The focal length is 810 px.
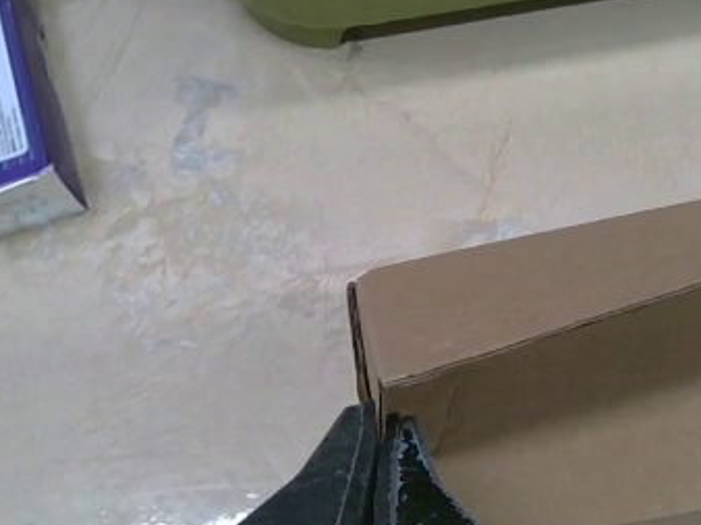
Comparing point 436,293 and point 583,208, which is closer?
point 436,293

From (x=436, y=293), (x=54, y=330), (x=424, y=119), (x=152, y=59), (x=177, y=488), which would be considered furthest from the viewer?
(x=152, y=59)

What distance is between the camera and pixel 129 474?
347 millimetres

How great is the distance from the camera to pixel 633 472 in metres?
0.15

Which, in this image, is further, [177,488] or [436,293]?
[177,488]

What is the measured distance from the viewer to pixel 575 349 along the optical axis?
0.17 meters

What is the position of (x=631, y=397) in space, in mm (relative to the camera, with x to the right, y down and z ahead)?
(60, 29, 166)

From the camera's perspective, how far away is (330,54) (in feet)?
1.39

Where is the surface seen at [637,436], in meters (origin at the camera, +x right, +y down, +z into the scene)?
(0.059, 0.036, 0.160)

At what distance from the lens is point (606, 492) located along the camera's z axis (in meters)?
0.15

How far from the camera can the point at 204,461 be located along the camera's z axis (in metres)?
0.35

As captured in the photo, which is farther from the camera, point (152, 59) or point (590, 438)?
point (152, 59)

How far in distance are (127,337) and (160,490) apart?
7.1 cm

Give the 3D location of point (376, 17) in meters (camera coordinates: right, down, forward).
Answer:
(0.013, -0.119, 0.398)

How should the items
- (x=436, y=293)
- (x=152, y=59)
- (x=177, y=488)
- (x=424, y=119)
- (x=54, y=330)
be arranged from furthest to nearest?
(x=152, y=59) → (x=424, y=119) → (x=54, y=330) → (x=177, y=488) → (x=436, y=293)

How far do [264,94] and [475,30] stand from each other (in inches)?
4.52

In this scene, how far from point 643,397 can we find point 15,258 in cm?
31.6

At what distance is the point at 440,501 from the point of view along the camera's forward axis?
0.10 meters

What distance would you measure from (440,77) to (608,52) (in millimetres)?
89

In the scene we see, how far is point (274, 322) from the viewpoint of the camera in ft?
1.21

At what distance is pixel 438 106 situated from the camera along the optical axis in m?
0.41

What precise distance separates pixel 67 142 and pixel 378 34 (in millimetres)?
164

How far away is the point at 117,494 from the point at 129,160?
16.0 cm
